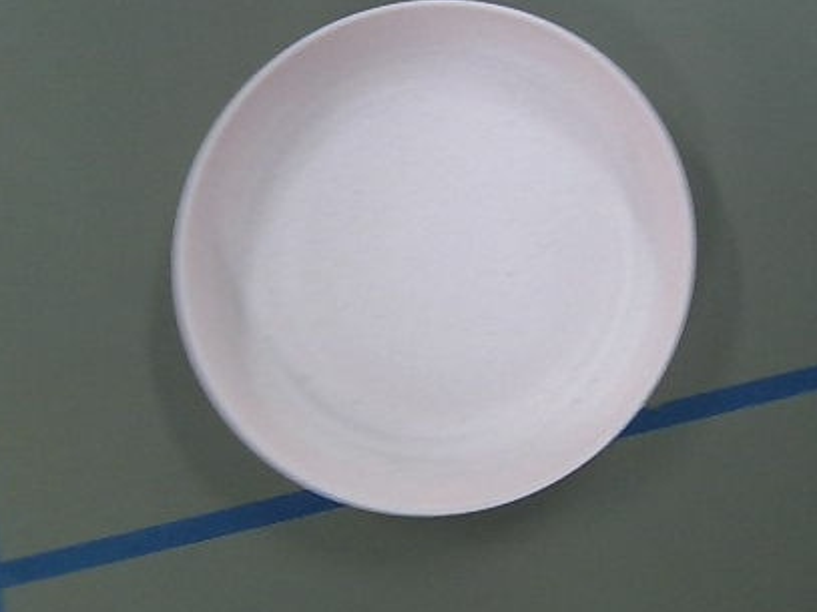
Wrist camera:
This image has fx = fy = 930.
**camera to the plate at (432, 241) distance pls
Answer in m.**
approximately 0.386 m

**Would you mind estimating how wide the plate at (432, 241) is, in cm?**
approximately 20.3 cm

